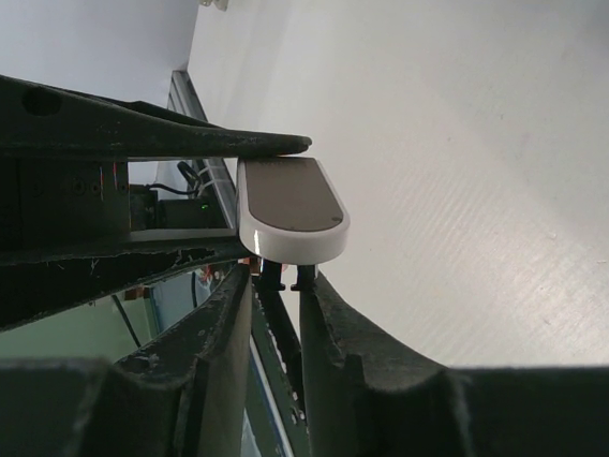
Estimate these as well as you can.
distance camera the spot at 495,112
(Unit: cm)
22cm
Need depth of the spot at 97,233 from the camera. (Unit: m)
0.17m
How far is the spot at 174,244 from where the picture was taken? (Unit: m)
0.14m
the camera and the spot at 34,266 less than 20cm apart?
yes
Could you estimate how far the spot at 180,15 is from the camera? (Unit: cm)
69cm
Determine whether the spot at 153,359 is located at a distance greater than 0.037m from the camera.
yes
